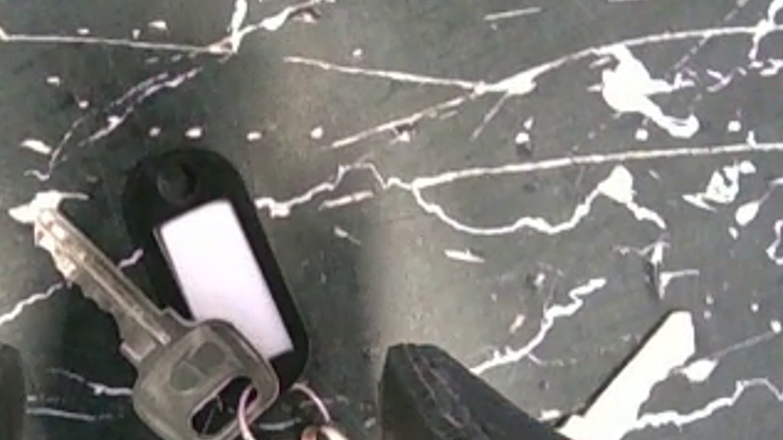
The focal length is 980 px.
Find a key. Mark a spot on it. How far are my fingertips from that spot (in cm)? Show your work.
Where the fingertips would meet: at (200, 358), depth ≈ 14.9 cm
Key: at (198, 369), depth ≈ 17.5 cm
Ahead = object depth − fingertip depth = 17.5 − 14.9 = 2.6 cm
Right of the fingertips ≈ -0.2 cm
Down from the fingertips ≈ 0.5 cm
Straight-line distance = √(ahead² + right² + down²) = √(2.6² + (-0.2)² + 0.5²) = 2.7 cm
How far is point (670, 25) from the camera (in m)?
0.176
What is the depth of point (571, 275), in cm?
18.1
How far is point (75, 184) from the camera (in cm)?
17.2
